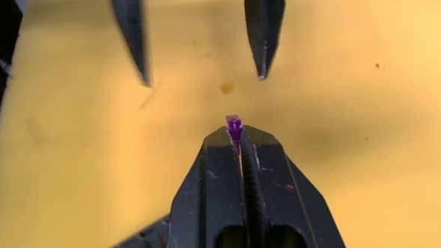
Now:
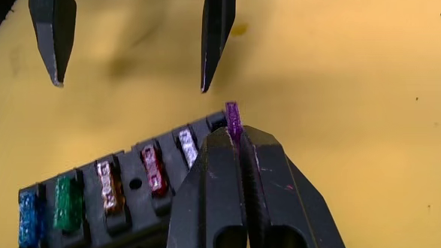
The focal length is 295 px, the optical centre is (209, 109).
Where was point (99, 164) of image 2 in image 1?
hidden
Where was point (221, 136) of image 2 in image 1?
on the gripper
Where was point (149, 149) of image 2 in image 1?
hidden
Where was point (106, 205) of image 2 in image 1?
out of view
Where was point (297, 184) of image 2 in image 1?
on the gripper
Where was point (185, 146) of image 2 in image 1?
hidden
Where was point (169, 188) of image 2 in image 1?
hidden
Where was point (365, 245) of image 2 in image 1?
out of view
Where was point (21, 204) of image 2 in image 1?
out of view
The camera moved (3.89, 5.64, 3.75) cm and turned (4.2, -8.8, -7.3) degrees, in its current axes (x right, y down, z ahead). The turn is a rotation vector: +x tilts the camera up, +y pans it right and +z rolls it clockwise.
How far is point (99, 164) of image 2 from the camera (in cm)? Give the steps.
Match in image 1: hidden, so can't triangulate
Estimated depth ≈ 12.0 cm
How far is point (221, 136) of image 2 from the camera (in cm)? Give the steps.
Match in image 1: it moves with the camera, so can't triangulate
Estimated depth ≈ 8.7 cm
